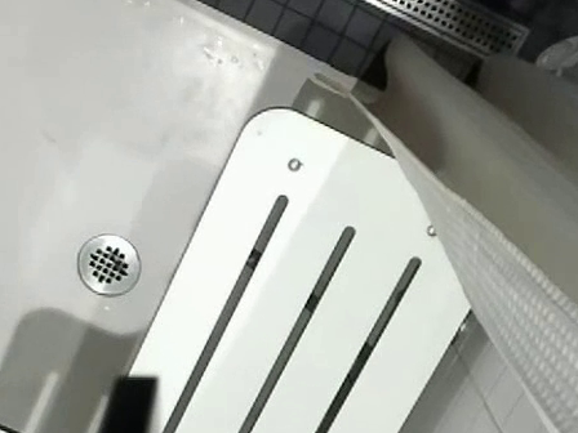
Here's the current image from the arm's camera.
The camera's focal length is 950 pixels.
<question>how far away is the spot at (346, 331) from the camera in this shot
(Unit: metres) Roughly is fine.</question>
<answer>1.2</answer>
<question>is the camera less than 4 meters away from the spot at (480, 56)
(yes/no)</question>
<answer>Yes</answer>
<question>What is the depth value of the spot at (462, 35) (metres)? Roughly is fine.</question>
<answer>1.6</answer>
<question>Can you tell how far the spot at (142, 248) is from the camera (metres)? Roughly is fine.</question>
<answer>1.7</answer>
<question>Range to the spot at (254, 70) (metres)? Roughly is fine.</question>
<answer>1.6</answer>
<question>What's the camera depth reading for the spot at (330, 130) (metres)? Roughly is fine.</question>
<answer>1.1</answer>
